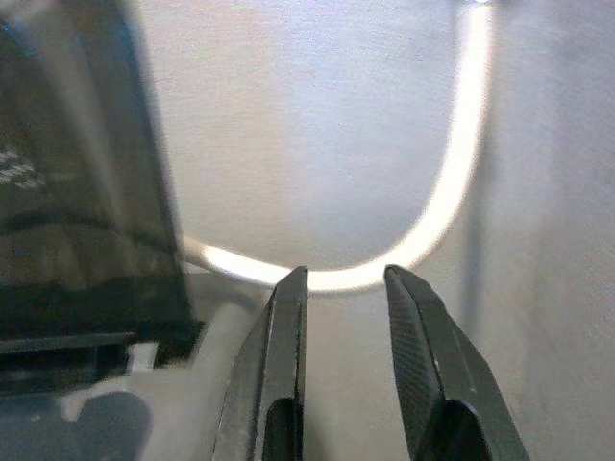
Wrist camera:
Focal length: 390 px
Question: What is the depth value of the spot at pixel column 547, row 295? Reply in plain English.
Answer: From where the picture was taken, the spot at pixel column 547, row 295 is about 41.4 cm away.

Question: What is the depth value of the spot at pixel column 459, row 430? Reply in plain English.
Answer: From where the picture was taken, the spot at pixel column 459, row 430 is about 6.7 cm away.

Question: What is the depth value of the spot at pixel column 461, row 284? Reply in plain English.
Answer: From where the picture was taken, the spot at pixel column 461, row 284 is about 44.6 cm away.

